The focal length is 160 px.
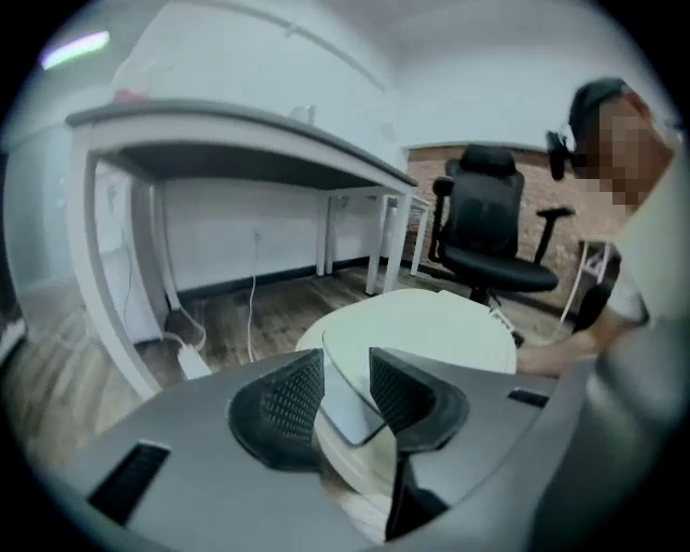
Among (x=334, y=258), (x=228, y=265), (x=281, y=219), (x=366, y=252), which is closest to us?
(x=228, y=265)

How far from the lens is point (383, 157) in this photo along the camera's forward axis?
1598 millimetres

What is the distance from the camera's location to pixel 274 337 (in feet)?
2.230

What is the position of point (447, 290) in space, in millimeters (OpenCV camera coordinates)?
(923, 174, 1339)

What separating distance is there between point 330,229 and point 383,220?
0.519 metres

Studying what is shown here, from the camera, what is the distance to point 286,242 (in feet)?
3.914

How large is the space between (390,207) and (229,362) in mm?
1921

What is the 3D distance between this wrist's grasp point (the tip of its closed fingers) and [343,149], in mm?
518

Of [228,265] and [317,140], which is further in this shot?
[228,265]

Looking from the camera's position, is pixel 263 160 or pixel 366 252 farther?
pixel 366 252

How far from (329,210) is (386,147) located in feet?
3.636

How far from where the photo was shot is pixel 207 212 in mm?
760

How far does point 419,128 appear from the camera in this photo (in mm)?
1363

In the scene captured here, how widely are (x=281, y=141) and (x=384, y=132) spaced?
182.1 centimetres

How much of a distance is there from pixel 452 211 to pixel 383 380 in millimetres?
1057

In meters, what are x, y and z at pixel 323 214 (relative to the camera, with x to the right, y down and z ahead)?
(-0.183, -0.476, 1.298)

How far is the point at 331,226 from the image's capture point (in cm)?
137.7

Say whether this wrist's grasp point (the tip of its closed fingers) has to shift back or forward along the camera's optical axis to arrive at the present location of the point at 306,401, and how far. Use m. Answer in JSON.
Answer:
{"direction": "back", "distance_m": 0.025}

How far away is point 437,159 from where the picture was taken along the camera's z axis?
56.33 inches

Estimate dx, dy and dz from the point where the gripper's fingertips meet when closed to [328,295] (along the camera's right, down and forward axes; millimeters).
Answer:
(-132, 117, 1011)

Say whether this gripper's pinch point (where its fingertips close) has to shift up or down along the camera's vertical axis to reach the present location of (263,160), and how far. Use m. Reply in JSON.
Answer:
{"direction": "up", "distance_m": 0.459}

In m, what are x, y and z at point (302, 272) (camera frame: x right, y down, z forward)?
(-0.374, 0.006, 1.366)

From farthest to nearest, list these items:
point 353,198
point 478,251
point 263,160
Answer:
point 353,198, point 478,251, point 263,160

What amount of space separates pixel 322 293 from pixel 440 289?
40.95 inches

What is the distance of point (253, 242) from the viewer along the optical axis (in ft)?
3.353

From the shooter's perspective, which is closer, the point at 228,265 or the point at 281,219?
the point at 228,265

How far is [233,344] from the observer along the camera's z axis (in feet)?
1.956
